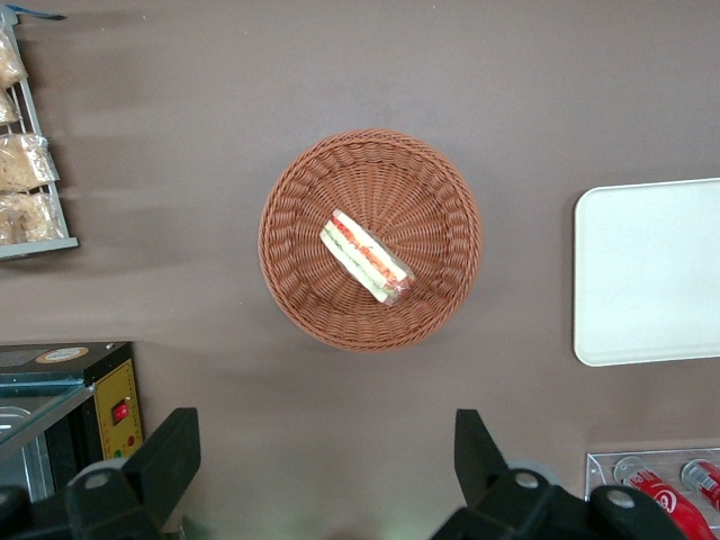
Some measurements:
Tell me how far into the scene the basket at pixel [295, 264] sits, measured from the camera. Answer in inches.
24.4 inches
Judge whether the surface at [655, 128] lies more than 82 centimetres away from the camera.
No
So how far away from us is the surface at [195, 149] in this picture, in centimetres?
60.6 centimetres
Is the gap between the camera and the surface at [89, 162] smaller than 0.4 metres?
No
